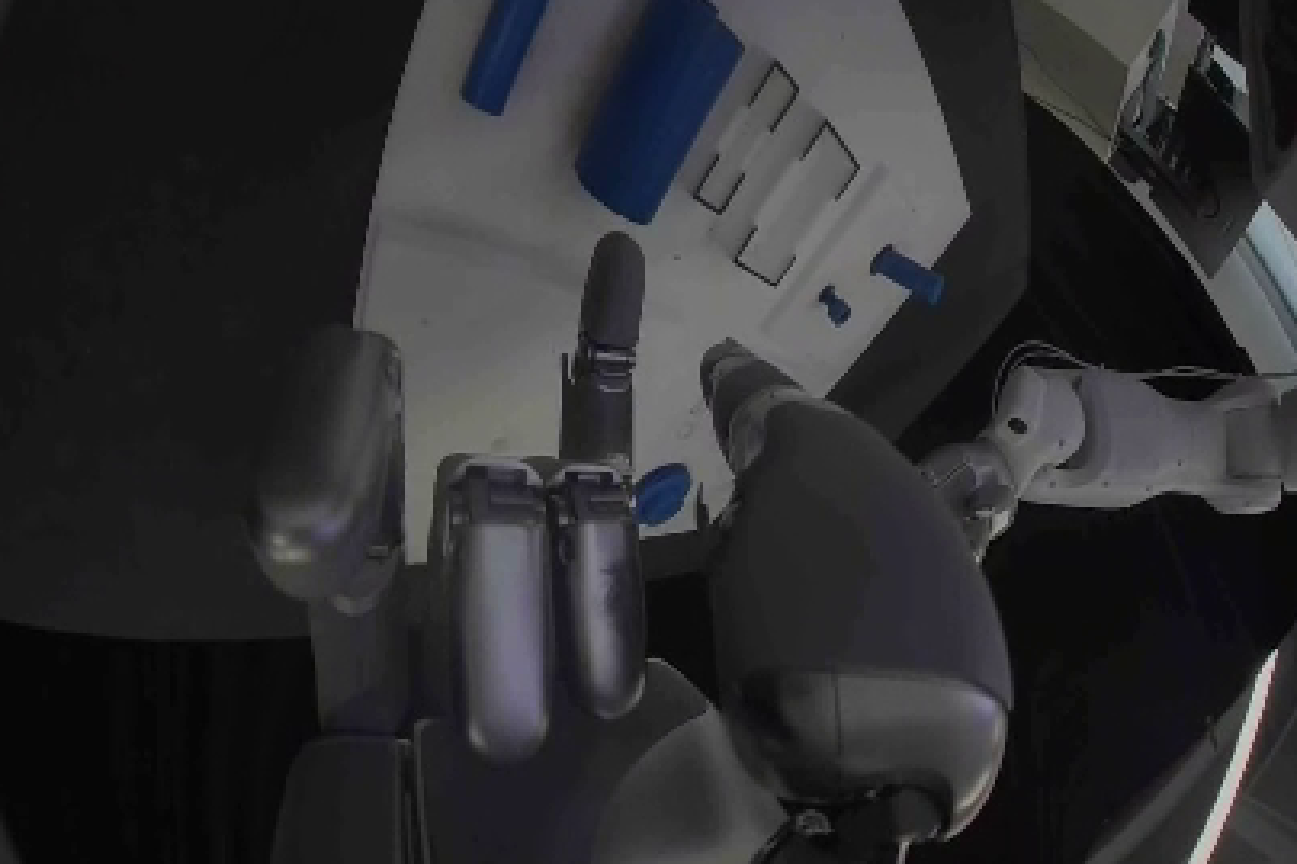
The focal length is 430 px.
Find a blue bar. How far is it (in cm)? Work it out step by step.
Pixel: (678, 56)
Edge pixels: (607, 202), (707, 1)
Apparent span = √((707 − 607)² + (202 − 1)²) = 225 px
True span ≈ 5.9 cm
Depth = focal length × true span / apparent span = 430 × 5.9 / 225 = 11.3 cm
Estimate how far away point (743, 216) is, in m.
0.180
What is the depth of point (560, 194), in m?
0.153
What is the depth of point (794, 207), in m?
0.184
